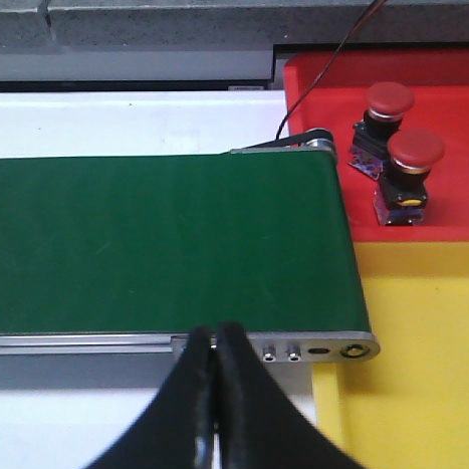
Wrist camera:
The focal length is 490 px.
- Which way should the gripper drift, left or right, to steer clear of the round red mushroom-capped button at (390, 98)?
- left
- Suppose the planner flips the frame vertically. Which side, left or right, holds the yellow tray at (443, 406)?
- right
